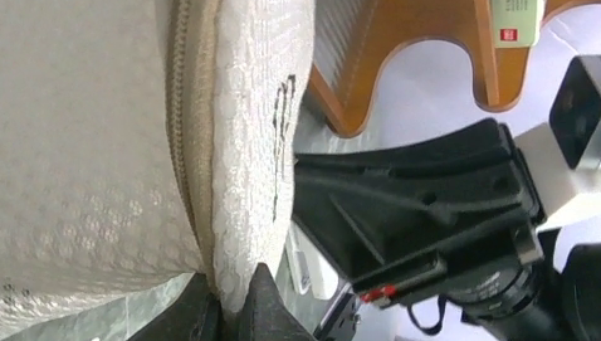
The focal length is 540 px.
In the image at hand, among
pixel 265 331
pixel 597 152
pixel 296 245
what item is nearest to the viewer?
pixel 265 331

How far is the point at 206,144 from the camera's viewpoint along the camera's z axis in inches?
4.36

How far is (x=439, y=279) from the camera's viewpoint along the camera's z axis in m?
0.277

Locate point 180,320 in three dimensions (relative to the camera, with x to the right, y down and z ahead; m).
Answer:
(-0.021, 0.026, 0.093)

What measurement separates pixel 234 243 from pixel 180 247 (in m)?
0.019

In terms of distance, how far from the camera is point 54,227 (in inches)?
5.07

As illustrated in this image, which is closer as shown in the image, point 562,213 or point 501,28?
point 562,213

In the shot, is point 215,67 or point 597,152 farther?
point 597,152

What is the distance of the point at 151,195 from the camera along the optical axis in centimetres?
12.5

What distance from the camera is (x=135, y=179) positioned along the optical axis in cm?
12.6

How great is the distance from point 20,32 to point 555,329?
30.0cm

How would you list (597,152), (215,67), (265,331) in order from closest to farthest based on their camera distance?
(265,331) → (215,67) → (597,152)

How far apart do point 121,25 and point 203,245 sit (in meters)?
0.058

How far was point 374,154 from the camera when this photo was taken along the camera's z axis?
27.7 cm

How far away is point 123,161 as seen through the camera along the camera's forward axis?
0.127m

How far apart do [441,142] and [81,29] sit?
7.67 inches

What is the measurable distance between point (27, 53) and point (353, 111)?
1.418ft

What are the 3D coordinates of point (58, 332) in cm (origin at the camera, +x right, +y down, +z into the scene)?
(-13.1, 8.8, 28.0)

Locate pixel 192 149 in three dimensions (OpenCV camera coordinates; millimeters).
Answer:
(-22, -4, 111)

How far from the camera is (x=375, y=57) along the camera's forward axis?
1.857 feet

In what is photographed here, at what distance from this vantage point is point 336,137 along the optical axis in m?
0.586

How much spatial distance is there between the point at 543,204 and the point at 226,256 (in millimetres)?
203

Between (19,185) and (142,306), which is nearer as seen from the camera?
(19,185)
